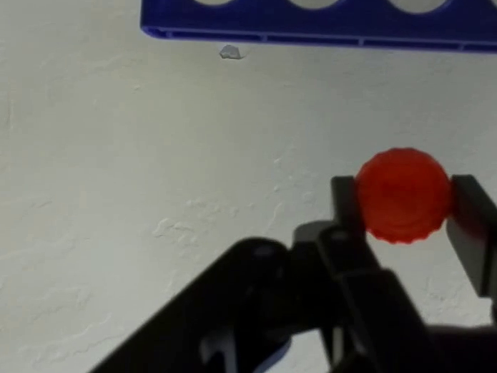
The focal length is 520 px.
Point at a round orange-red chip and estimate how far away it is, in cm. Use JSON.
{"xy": [402, 180], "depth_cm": 15.4}
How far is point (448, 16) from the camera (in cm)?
17.6
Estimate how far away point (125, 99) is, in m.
0.315
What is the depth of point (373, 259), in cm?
11.6
